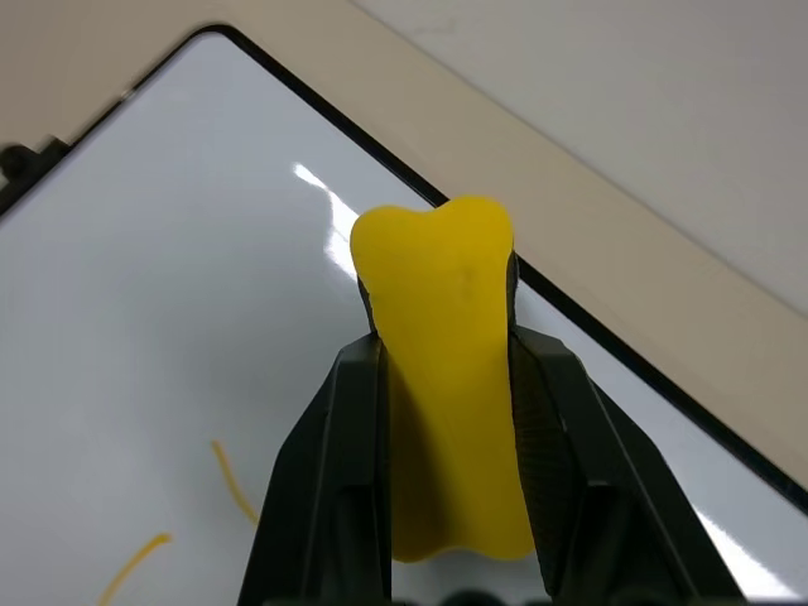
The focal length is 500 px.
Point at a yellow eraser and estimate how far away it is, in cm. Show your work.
Location: (433, 265)
Edges: (430, 211), (452, 547)
Span in the image = sqrt((452 - 430)^2 + (547 - 211)^2) = 337 px
Real span ≈ 6.4 cm
Distance = focal length * real span / span in the image = 500 * 6.4 / 337 = 9.5 cm
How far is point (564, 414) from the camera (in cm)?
6.8
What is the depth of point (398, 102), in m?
0.164
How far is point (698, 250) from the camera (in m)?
0.143
